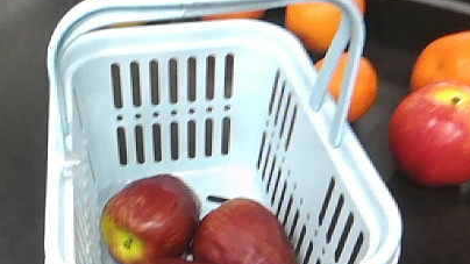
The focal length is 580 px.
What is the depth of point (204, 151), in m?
0.56
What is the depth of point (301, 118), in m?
0.43
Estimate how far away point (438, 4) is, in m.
0.69
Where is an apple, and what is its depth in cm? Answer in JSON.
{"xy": [446, 130], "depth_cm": 51.2}
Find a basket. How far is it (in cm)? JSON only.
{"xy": [221, 105], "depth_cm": 52.7}
